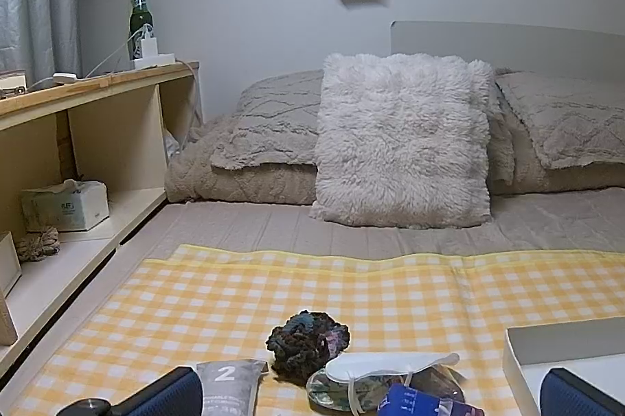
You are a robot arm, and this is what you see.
The photo shows the yellow checked cloth at pixel (198, 304), relative to the white box at pixel (72, 205), on the right.
In camera directions, the dark knitted ball at pixel (309, 338) must be moved to the yellow checked cloth at pixel (198, 304) by 7.0 inches left, 0.8 inches up and 5.6 inches forward.
The yellow checked cloth at pixel (198, 304) is offset from the fluffy cushion at pixel (404, 130), in the camera's directions, by 12.3 inches left, 12.4 inches down and 11.6 inches back.
